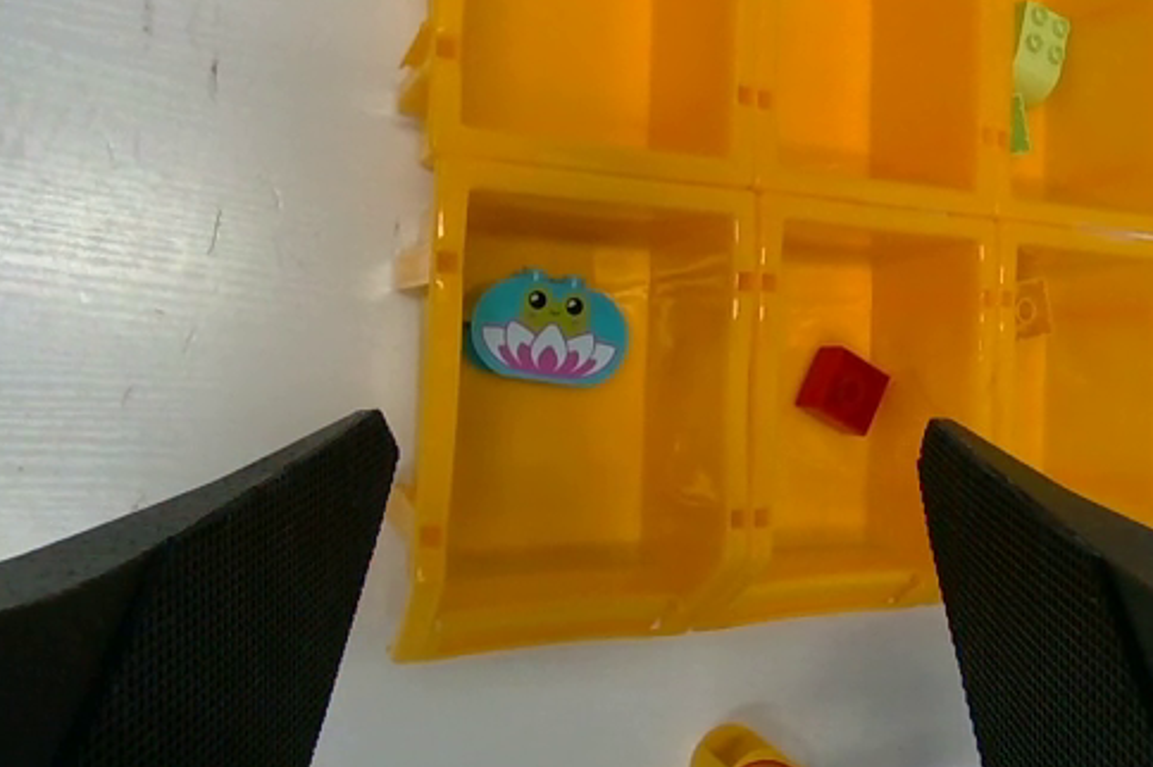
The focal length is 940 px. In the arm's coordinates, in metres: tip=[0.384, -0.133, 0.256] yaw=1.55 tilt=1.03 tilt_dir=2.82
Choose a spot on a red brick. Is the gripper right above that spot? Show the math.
Red brick: pixel (842, 389)
Where the gripper would land: (441, 407)
Offset right in the picture: about 0.191 m
Offset up in the picture: about 0.007 m
Picture right, in the arm's axes = (cos(yaw), sin(yaw)) = (cos(1.55), sin(1.55)) = (0.021, 1.000)
Picture up, in the arm's axes = (-sin(yaw), cos(yaw)) = (-1.000, 0.021)
Move = offset right * picture right + offset up * picture up = 0.191 * (0.021, 1.000) + 0.007 * (-1.000, 0.021) = (-0.003, 0.191) m
Goal = tip + move = (0.384, -0.133) + (-0.003, 0.191) = (0.381, 0.058) m
Length of the move = sqrt((-0.003)^2 + 0.191^2) = 0.191 m
Lined up (within 0.02 m)? 0.191 >= 0.02, so no
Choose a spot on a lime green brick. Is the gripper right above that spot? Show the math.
Lime green brick: pixel (1039, 55)
Where the gripper would land: (441, 407)
Offset right in the picture: about 0.315 m
Offset up in the picture: about 0.184 m
Picture right, in the arm's axes = (cos(yaw), sin(yaw)) = (cos(1.55), sin(1.55)) = (0.021, 1.000)
Picture up, in the arm's axes = (-sin(yaw), cos(yaw)) = (-1.000, 0.021)
Move = offset right * picture right + offset up * picture up = 0.315 * (0.021, 1.000) + 0.184 * (-1.000, 0.021) = (-0.177, 0.319) m
Goal = tip + move = (0.384, -0.133) + (-0.177, 0.319) = (0.207, 0.186) m
Length of the move = sqrt((-0.177)^2 + 0.319^2) = 0.365 m
Lined up (within 0.02 m)? 0.365 >= 0.02, so no
